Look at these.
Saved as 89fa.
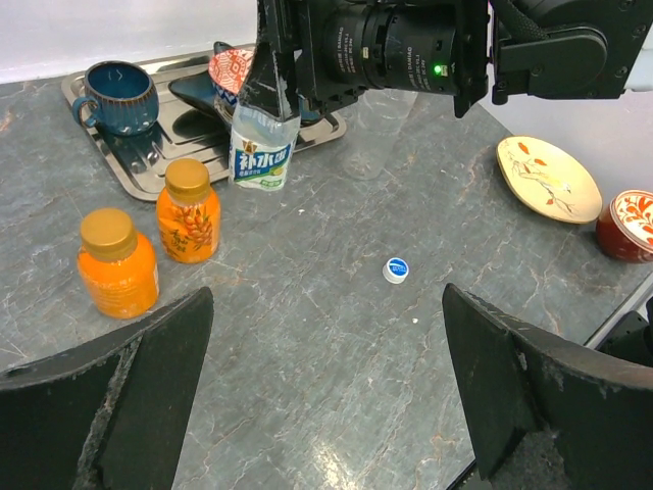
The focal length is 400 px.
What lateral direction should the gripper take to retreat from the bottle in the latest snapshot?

right

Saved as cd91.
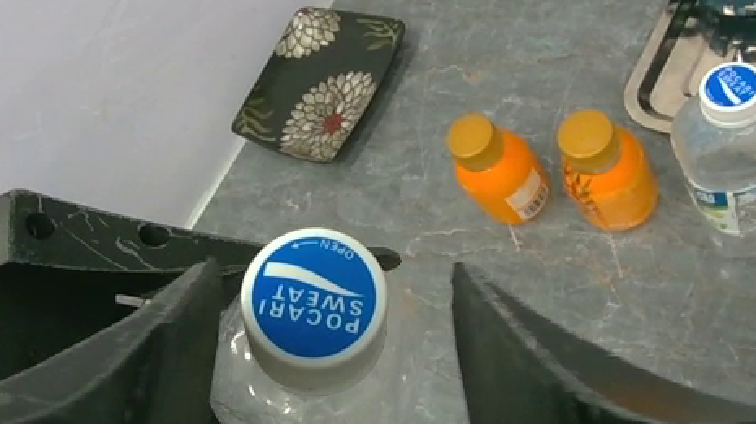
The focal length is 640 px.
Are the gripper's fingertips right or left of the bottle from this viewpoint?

left

